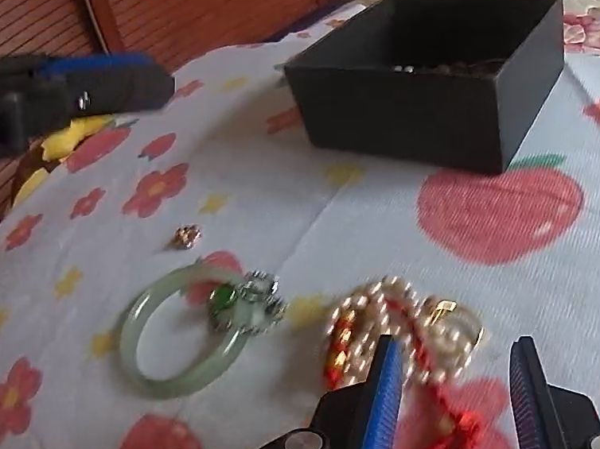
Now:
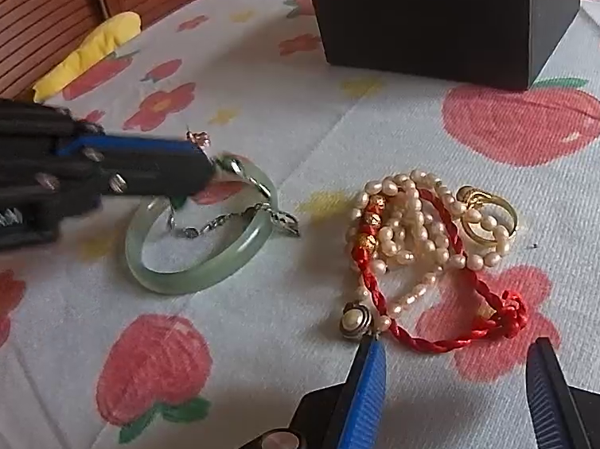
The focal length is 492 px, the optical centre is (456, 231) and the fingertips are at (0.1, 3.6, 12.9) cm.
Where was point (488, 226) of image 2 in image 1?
[451, 339]
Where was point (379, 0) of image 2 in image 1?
[354, 89]
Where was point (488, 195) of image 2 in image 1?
[452, 306]
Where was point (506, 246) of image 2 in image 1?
[468, 358]
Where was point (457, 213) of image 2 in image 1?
[423, 325]
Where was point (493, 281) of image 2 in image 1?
[454, 395]
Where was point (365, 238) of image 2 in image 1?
[336, 355]
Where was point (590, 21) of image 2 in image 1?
[574, 81]
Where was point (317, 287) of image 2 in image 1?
[295, 396]
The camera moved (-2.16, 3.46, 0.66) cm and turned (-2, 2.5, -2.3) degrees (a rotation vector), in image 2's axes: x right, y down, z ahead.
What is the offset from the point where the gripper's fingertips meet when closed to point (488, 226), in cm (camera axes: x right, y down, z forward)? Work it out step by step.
In image 1: (451, 339)
Lens distortion: small
Without the rotation = (451, 339) rotated by (2, -2.5, 2.3) degrees = (426, 321)
Disparity in y = 321 - 226 = 95 px
Pixels from centre = 321 - 231 = 90 px
Depth = (focal length · move down - pixels from centre · move ahead) / disparity = (492 · 3.46 - 90 · 0.66) / 95 = (1702.32 - 59.4) / 95 = 1642.92 / 95 = 17.3 cm
Right of the camera = (x - centre x) · depth / focal length = (488 - 456) · 17.3 / 492 = 1.1 cm
Down from the camera = (y - centre y) · depth / focal length = (226 - 231) · 17.3 / 492 = -0.2 cm
From the fingertips = (right, down, depth) - fingertips = (1.1, -0.2, 17.3) - (0.1, 3.6, 12.9) = (1.0, -3.8, 4.4) cm
Between the fingers? no
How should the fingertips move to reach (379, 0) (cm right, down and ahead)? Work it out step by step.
In image 1: (354, 89)
Lens distortion: too large to triangulate
Estimated depth ≈ 23.1 cm
Right of the camera ≈ -3.9 cm
Down from the camera ≈ -11.9 cm
From the fingertips = (right, down, depth) - fingertips = (-3.9, -11.9, 23.1) - (0.1, 3.6, 12.9) = (-4.0, -15.5, 10.2) cm
Between the fingers? no
